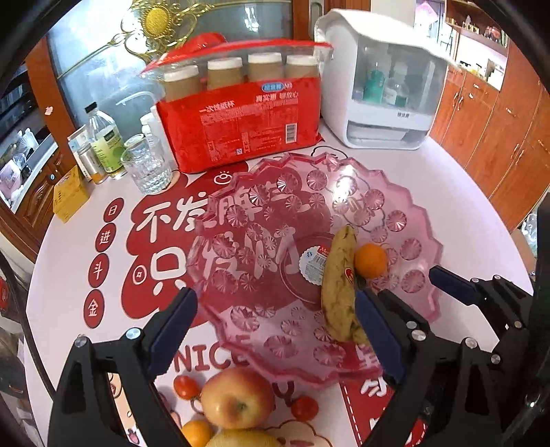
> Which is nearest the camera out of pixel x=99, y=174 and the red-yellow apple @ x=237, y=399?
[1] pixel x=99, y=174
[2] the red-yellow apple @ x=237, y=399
[2]
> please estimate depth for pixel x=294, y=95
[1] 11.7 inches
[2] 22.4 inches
[1]
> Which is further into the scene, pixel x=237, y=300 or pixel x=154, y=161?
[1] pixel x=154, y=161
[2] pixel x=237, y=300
[1]
